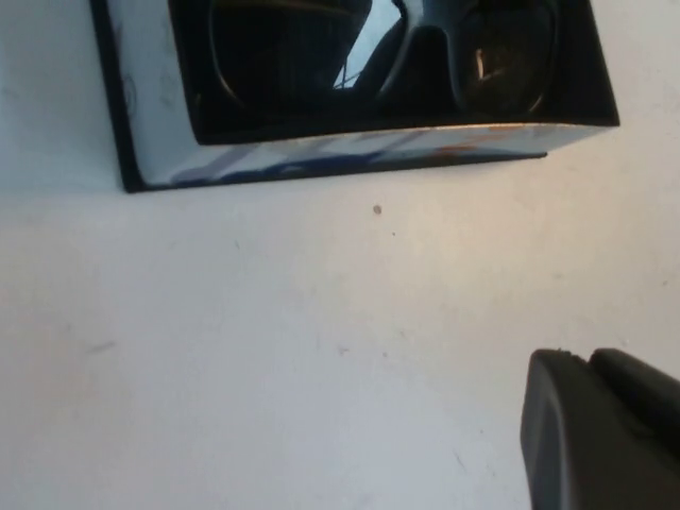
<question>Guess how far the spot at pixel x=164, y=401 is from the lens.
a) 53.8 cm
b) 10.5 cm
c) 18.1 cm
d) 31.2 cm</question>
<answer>c)</answer>
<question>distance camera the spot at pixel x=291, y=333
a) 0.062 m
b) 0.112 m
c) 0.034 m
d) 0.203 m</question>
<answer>d)</answer>
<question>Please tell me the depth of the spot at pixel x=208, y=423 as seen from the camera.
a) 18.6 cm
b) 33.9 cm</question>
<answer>a)</answer>
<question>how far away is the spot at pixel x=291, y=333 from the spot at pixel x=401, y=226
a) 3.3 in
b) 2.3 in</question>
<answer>b)</answer>
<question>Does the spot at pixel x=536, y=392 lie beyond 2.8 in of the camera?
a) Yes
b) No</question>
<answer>a)</answer>
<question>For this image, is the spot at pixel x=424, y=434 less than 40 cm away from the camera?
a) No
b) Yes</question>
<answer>b)</answer>
